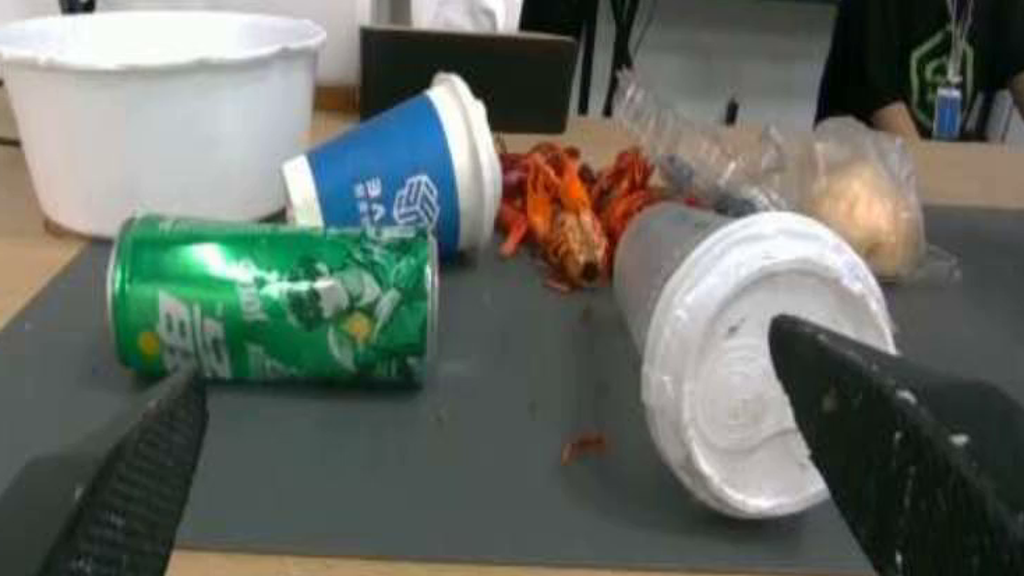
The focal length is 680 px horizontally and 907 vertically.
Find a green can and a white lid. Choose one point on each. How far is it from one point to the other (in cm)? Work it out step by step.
Green can: at (253, 303), depth ≈ 29.0 cm
White lid: at (717, 407), depth ≈ 23.8 cm
Difference in the image plane ≈ 17.8 cm
Depth difference = 29.0 - 23.8 = 5.2 cm
Distance = √(difference in the image plane² + depth difference²) = √(17.8² + 5.2²) = 18.5 cm
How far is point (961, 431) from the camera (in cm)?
8.1
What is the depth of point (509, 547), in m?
0.241
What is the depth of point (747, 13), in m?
2.690
